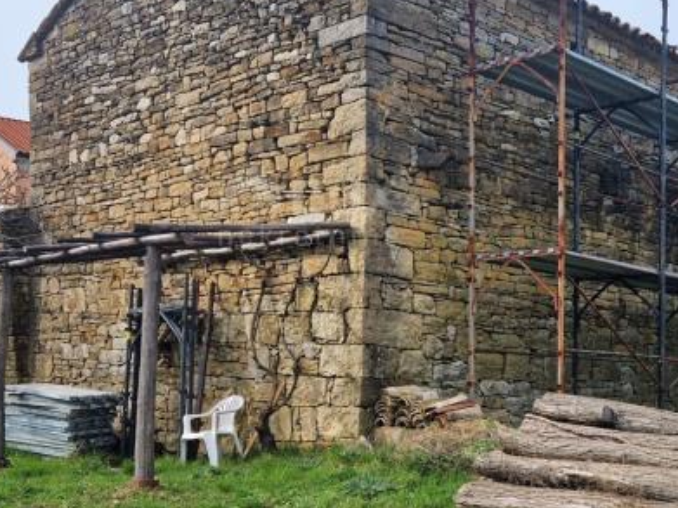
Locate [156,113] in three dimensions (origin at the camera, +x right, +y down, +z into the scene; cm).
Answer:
(-220, -170, 1100)

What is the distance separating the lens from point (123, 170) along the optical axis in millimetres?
11409

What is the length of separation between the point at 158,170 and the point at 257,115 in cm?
185

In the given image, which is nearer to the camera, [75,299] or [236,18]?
[236,18]

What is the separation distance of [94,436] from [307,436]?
8.68ft

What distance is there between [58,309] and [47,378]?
92 centimetres

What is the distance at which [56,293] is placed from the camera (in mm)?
12140

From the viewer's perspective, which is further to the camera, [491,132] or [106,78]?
[106,78]

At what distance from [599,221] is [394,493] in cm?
552

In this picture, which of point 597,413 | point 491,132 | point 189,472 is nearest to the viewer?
point 597,413

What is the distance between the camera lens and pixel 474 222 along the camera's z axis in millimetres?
9218

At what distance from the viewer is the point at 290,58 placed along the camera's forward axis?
9.38m

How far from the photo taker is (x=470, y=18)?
368 inches

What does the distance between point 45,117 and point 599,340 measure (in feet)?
26.2

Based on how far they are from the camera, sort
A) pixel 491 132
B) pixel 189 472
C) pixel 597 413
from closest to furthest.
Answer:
pixel 597 413
pixel 189 472
pixel 491 132

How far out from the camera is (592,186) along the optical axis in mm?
10960

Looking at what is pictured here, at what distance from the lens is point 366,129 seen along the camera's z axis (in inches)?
335

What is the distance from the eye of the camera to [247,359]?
9373 mm

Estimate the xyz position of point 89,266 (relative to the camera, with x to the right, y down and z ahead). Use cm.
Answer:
(-318, 15, 1165)

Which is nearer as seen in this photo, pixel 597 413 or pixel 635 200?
pixel 597 413

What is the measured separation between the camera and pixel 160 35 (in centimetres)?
1106

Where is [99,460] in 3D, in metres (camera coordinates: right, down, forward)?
(-2.42, 2.08, 9.35)

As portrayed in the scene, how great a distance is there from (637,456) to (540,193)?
4.89 m
